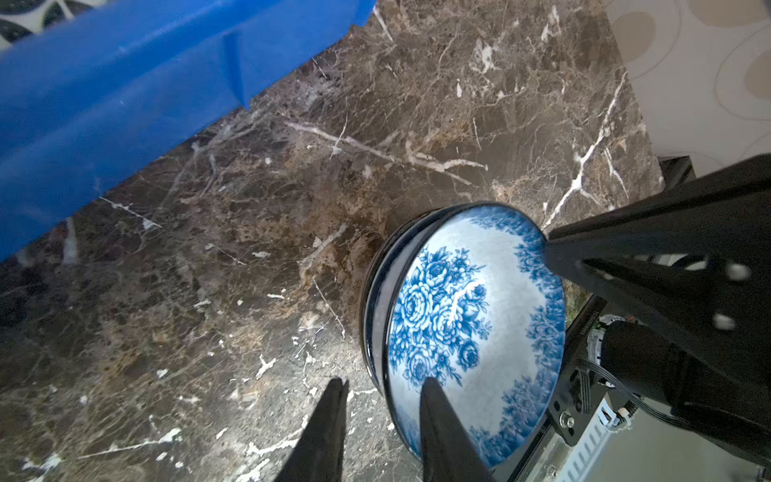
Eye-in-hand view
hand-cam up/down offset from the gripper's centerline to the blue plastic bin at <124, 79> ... Up by 92 mm
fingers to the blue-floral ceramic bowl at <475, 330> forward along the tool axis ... 71 mm
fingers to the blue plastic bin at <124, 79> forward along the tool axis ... 27 mm
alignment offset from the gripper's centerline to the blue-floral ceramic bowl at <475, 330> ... Right by 62 mm; down by 40 mm
